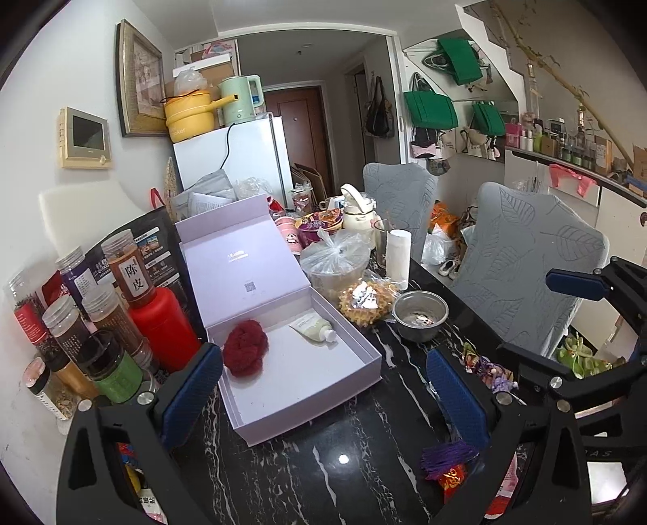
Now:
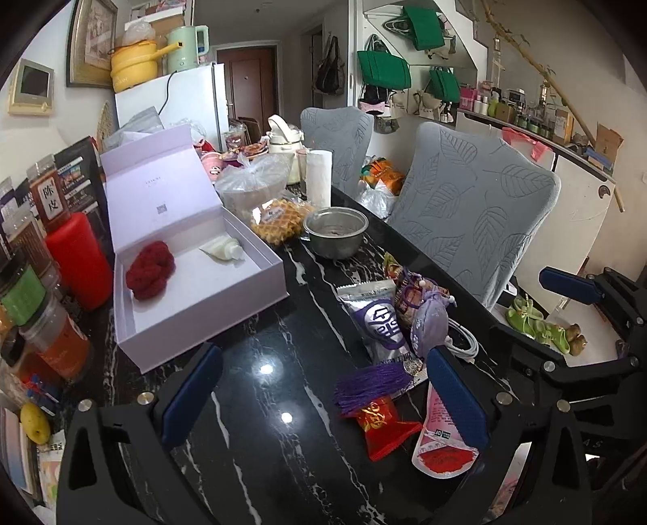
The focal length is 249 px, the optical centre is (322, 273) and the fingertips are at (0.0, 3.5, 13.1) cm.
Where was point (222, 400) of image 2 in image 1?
[329, 469]
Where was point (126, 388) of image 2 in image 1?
[232, 458]
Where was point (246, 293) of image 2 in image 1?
[350, 384]
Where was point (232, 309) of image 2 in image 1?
[337, 396]
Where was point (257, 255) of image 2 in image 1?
[354, 343]
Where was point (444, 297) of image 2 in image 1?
[509, 381]
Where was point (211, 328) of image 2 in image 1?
[317, 410]
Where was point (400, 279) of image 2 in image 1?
[476, 368]
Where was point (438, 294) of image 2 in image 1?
[505, 381]
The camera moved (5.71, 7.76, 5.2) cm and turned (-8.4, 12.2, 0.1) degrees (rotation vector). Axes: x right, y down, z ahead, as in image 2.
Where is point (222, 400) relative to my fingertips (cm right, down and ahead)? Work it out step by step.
Match in image 1: (329, 469)
Lens distortion: too large to triangulate
Depth ≈ 21.4 cm
Right of the camera ≈ -10.1 cm
Down from the camera ≈ 12.8 cm
From the fingertips = (right, down, depth) − fingertips = (-10.1, 12.8, 21.4) − (0.0, 3.5, 13.1) = (-10.1, 9.3, 8.3) cm
Between the fingers? no
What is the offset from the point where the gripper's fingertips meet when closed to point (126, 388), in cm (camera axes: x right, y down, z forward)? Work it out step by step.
Match in image 1: (232, 458)
Lens distortion: too large to triangulate
Depth ≈ 20.4 cm
Right of the camera ≈ -23.3 cm
Down from the camera ≈ 13.7 cm
From the fingertips = (right, down, depth) − fingertips = (-23.3, 13.7, 20.4) − (0.0, 3.5, 13.1) = (-23.3, 10.2, 7.3) cm
Between the fingers? no
